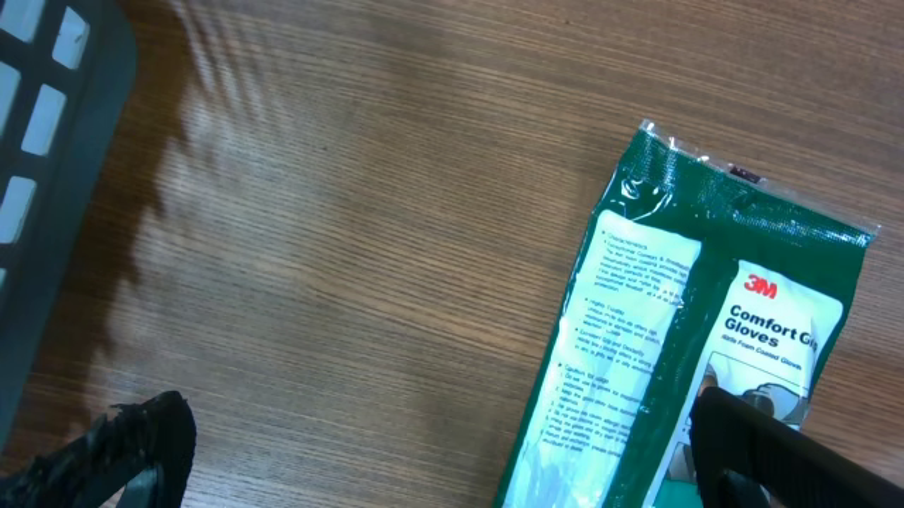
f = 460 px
Could you work out how far sideways the hand needs to shift to line up with the package (centimetres)? Digits only. Use signs: + is right. 12.4
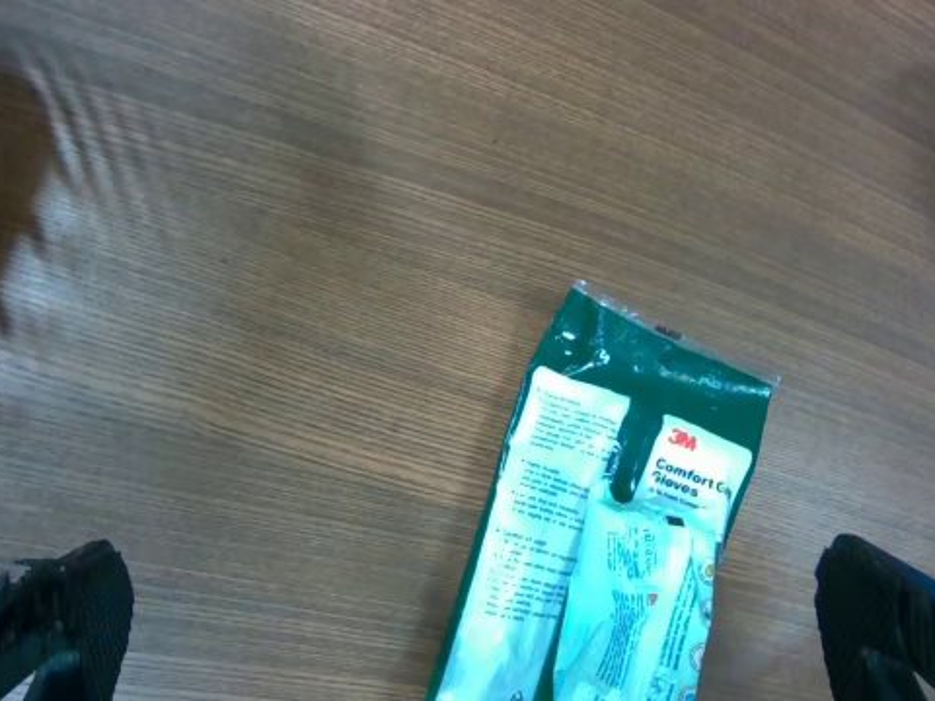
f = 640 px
Could you work out how far sideways the hand needs to shift to line up with the package at (639, 415) (centimetres)? Digits only. Use signs: + is right. 7.5
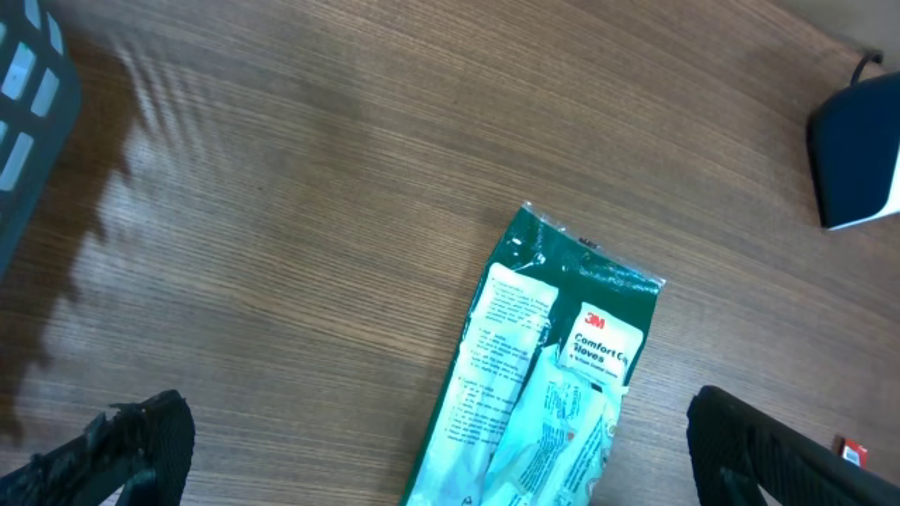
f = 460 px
Could you work out how far sideways the hand needs to shift to line up with the package at (560, 311) (centimetres)? Digits only. Positive means right. 7.5
